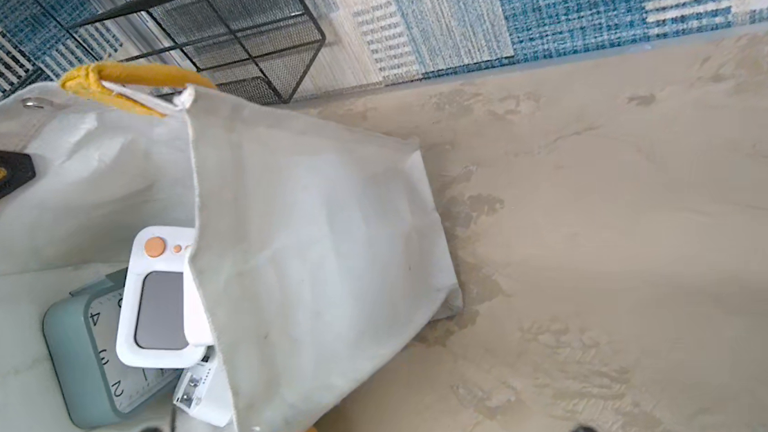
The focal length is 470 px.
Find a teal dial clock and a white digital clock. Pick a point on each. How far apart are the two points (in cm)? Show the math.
Teal dial clock: pixel (85, 358), depth: about 35.2 cm
White digital clock: pixel (159, 307), depth: about 35.2 cm
Offset in the image plane: about 6.7 cm
Depth offset = 35.2 - 35.2 = 0.0 cm
Total distance = sqrt(offset in the image plane^2 + depth offset^2) = sqrt(6.7^2 + 0.0^2) = 6.7 cm
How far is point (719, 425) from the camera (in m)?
0.25
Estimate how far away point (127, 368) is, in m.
0.37
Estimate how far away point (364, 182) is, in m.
0.30
